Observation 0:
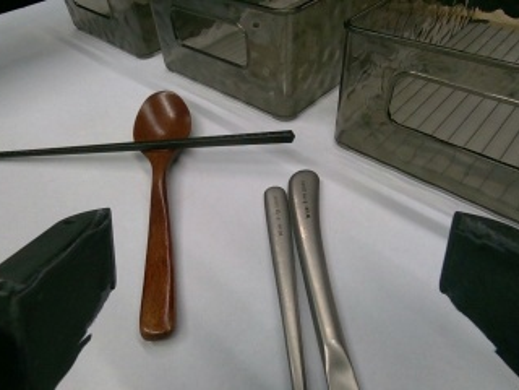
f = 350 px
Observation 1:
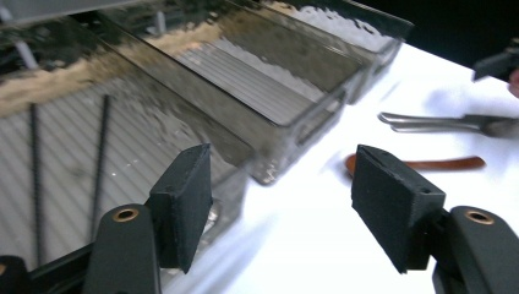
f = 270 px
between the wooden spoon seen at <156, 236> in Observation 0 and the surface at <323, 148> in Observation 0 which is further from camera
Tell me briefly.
The surface at <323, 148> in Observation 0 is the more distant one.

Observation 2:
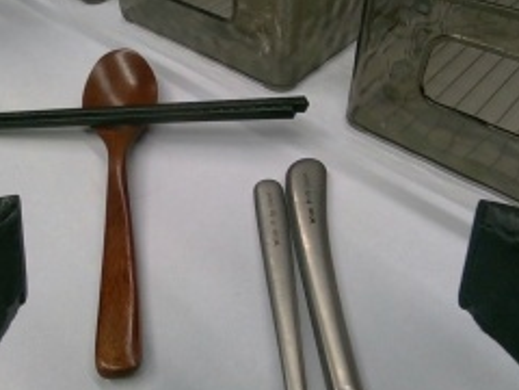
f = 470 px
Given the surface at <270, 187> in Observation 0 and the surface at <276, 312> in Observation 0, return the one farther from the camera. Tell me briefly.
The surface at <270, 187> in Observation 0 lies farther out.

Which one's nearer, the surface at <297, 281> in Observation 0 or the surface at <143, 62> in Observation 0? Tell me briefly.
I'd say the surface at <297, 281> in Observation 0.

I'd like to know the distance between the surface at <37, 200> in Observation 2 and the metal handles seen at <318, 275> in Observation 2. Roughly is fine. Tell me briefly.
They're about 13 cm apart.

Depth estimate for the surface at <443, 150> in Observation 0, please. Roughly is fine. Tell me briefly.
About 19 cm.

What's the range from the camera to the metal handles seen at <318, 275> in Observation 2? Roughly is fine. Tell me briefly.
Maybe 18 cm.

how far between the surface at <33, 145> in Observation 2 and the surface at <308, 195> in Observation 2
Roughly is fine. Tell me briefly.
My estimate is 14 cm.

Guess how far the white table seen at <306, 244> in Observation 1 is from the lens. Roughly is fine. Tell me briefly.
The camera is 22 cm from the white table seen at <306, 244> in Observation 1.

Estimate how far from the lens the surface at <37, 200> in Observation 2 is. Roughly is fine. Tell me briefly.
The depth is 21 cm.

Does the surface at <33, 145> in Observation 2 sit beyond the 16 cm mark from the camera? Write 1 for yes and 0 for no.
1

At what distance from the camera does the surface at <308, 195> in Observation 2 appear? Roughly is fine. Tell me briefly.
Close to 21 cm.

